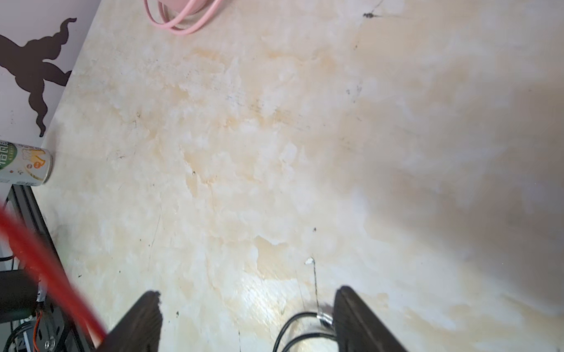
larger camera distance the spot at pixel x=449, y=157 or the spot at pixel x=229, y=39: spot at pixel x=229, y=39
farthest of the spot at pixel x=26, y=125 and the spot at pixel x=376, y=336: spot at pixel x=26, y=125
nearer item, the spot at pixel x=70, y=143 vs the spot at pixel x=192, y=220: spot at pixel x=192, y=220
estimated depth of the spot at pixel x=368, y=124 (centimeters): 20.5
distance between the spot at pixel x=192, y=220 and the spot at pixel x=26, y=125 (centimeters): 54.3
